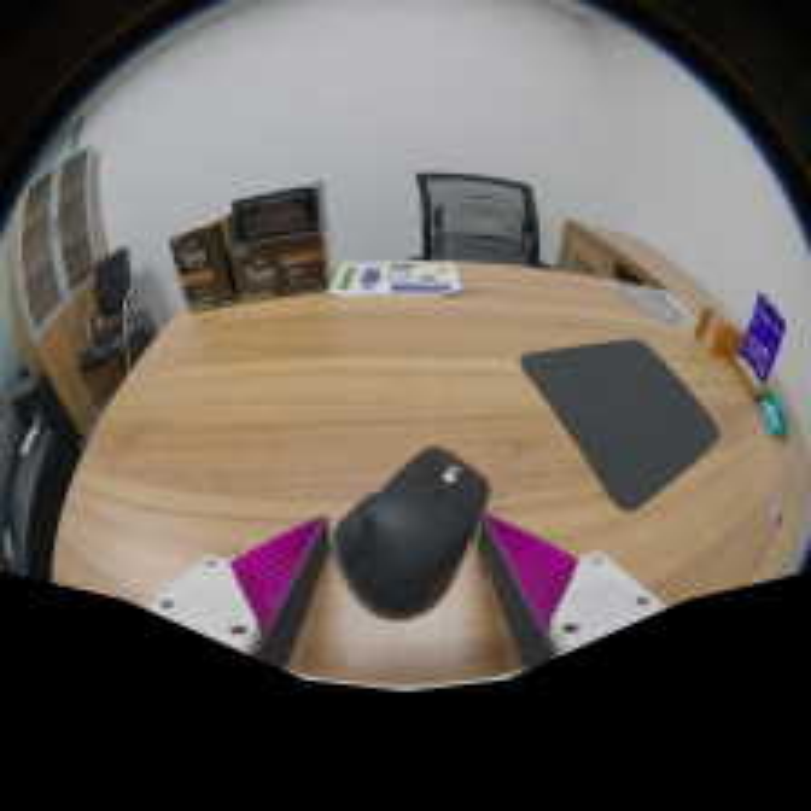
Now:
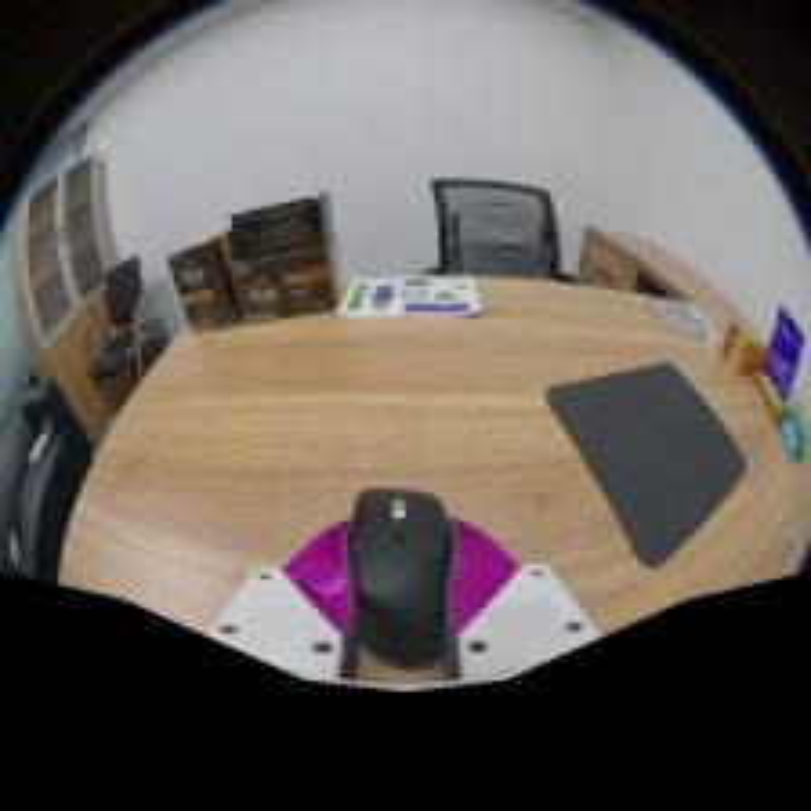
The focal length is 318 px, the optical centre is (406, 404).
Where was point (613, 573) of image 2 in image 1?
[589, 512]
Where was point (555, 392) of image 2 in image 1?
[529, 359]
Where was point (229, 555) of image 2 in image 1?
[233, 500]
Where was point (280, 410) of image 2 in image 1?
[279, 374]
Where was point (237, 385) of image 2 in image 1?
[236, 355]
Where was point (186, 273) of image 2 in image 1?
[187, 254]
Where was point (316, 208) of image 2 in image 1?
[313, 195]
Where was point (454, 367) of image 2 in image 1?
[437, 337]
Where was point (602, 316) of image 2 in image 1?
[576, 298]
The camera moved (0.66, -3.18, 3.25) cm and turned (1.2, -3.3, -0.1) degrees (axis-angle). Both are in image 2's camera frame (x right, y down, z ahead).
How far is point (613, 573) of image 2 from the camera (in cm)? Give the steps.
In image 1: (589, 512)
Lens distortion: too large to triangulate
Depth by eye ≈ 16.2 cm
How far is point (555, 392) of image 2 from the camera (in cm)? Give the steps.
In image 1: (529, 359)
Lens distortion: too large to triangulate
Depth by eye ≈ 29.5 cm
